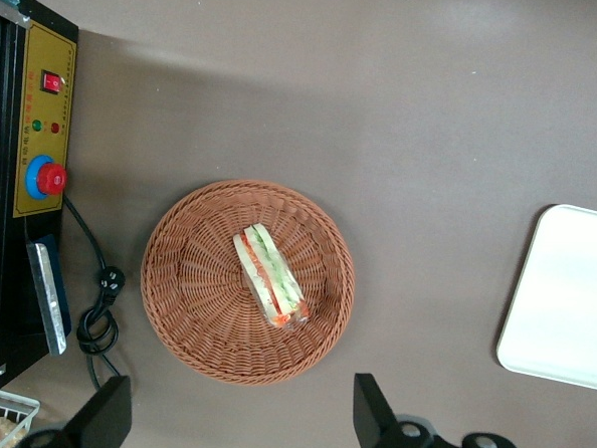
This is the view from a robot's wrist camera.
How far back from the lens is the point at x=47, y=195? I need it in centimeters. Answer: It's 52.0 cm away.
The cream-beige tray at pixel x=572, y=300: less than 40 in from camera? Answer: Yes.
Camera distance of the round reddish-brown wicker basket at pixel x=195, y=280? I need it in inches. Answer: Looks like 22.6 in.
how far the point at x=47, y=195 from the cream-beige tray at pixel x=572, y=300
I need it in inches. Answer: Just about 30.2 in.
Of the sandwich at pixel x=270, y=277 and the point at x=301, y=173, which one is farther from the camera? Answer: The farther one is the point at x=301, y=173.
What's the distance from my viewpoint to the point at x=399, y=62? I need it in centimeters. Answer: Depth: 53.8 cm.
